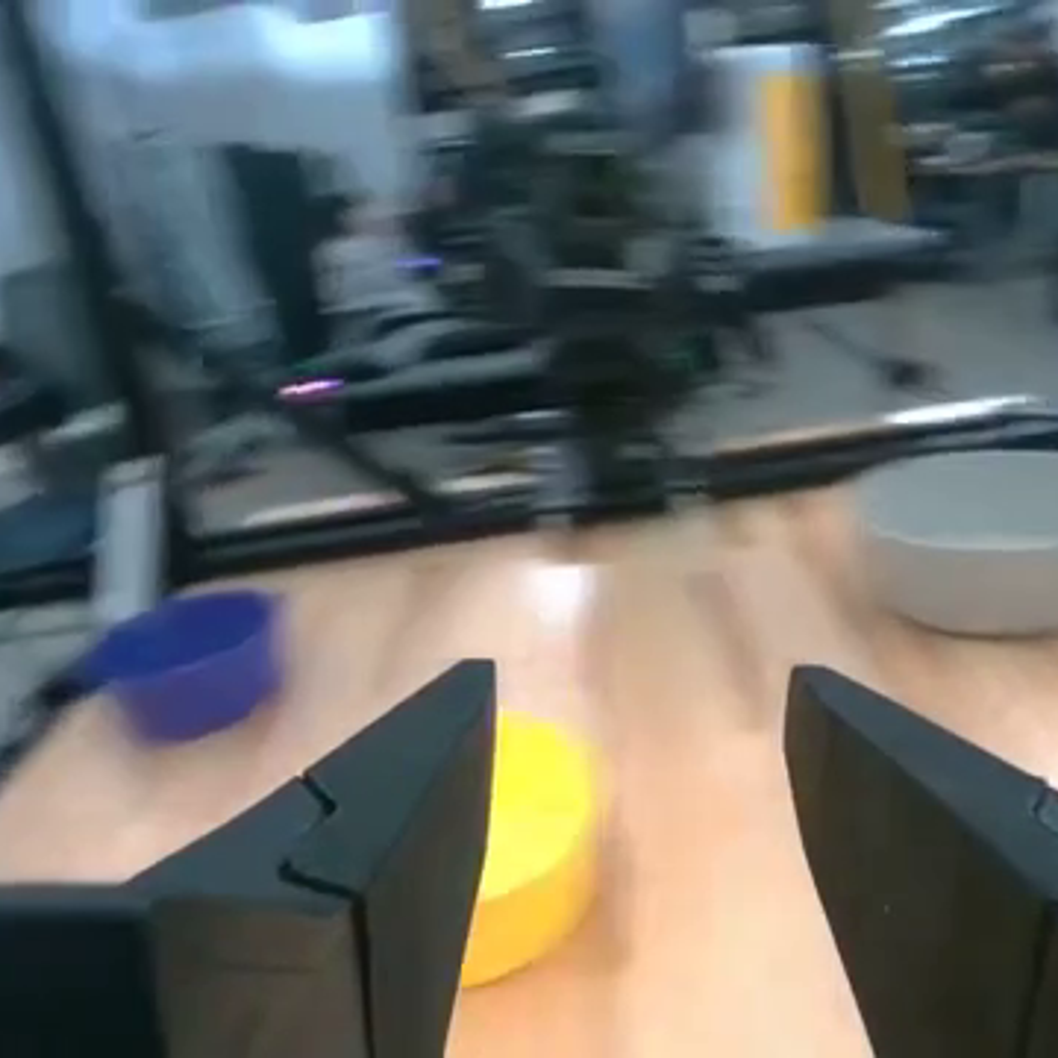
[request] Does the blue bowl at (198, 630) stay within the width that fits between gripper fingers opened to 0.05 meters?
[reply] No
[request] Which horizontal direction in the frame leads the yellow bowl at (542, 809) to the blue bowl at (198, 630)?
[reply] Left
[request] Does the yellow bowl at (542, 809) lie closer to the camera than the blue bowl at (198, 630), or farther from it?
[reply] Closer
